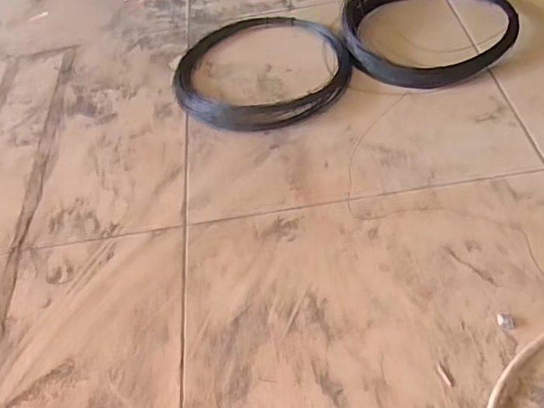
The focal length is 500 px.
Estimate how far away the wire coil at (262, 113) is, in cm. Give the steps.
Edges: (174, 74), (351, 74)
Actual size ≈ 29.9 cm
Apparent size = 351 - 174 = 177 px
Depth = focal length · actual size / apparent size = 500 · 29.9 / 177 = 84.5 cm
